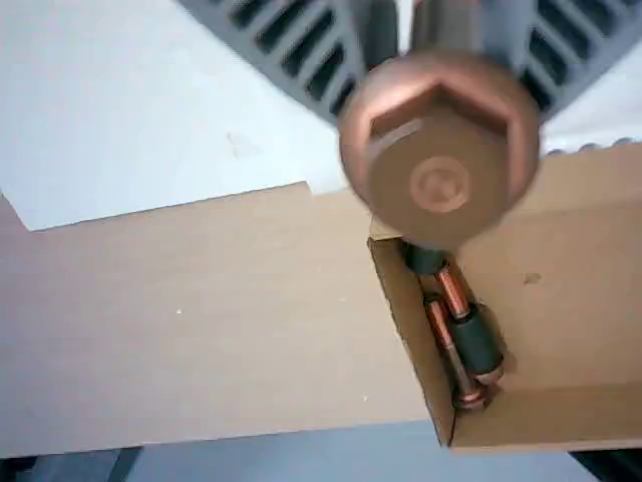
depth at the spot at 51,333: 40.2 centimetres
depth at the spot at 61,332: 40.1 centimetres
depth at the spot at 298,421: 39.9 centimetres
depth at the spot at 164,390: 40.4 centimetres
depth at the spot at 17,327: 40.4 centimetres
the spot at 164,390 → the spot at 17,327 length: 14.0 centimetres
